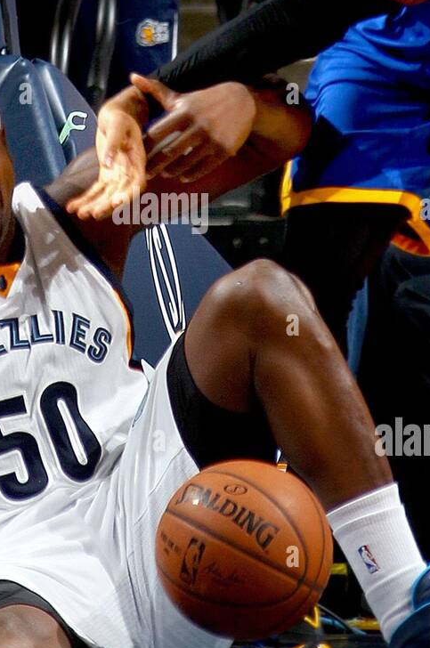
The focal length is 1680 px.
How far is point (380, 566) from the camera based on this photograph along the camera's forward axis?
2.37m

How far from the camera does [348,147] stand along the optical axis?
2889mm

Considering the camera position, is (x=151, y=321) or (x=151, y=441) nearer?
(x=151, y=441)

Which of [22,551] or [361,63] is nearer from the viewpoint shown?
[22,551]

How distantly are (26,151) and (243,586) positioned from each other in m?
1.30

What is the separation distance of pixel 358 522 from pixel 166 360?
0.38 meters

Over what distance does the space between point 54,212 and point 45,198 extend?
34 millimetres

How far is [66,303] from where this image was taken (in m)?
2.62

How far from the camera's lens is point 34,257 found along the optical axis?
2.65m

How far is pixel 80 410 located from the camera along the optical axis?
8.52 ft

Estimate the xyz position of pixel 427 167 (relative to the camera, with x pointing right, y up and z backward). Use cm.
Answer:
(37, 27, -290)

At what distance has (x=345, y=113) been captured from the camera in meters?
2.92

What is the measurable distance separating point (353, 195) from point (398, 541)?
738 mm

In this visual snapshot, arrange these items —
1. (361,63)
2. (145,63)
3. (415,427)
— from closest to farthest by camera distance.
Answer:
1. (361,63)
2. (415,427)
3. (145,63)

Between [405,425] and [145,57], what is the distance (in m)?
1.26

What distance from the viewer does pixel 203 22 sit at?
5713 millimetres

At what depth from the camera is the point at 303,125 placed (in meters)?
2.91

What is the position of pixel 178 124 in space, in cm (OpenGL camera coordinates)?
(-6, 32, -267)

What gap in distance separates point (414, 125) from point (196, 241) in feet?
2.95

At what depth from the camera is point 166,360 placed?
2515 mm

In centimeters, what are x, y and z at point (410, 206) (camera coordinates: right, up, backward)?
(34, 20, -293)

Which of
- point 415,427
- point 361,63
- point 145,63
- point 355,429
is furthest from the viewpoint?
point 145,63

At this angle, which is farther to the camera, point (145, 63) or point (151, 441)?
point (145, 63)
